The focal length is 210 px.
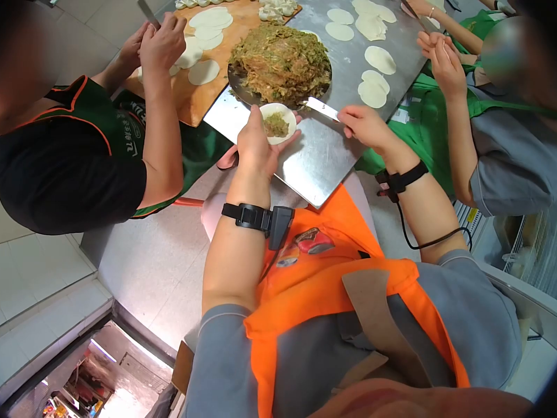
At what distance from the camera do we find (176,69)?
41.2 centimetres

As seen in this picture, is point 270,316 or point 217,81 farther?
point 217,81

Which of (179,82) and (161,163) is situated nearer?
(161,163)

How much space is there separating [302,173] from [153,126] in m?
0.324

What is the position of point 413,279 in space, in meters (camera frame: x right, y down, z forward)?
(0.169, 0.085, 0.216)

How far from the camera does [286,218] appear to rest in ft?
1.081

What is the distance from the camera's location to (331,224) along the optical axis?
0.551 meters

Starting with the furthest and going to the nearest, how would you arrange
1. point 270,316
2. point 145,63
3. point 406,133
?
point 406,133 > point 145,63 > point 270,316

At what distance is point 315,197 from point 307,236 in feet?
0.367

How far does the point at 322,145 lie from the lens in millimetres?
456

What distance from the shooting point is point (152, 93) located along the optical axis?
307 mm

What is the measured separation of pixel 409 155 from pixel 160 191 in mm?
461

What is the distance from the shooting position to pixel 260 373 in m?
0.168

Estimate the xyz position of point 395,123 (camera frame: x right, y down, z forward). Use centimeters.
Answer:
(33.5, -24.3, 51.1)

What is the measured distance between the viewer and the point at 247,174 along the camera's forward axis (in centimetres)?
32.5

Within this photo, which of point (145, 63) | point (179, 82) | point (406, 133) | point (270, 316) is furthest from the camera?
point (406, 133)

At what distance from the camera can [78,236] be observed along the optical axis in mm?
1124

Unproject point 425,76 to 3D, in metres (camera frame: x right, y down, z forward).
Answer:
(0.494, -0.441, 0.482)

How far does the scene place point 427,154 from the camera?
0.455m

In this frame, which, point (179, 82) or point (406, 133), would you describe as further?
point (406, 133)

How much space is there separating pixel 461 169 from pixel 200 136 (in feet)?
1.998

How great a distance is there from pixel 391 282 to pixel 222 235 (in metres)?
0.251

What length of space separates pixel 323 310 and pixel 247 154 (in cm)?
24.6
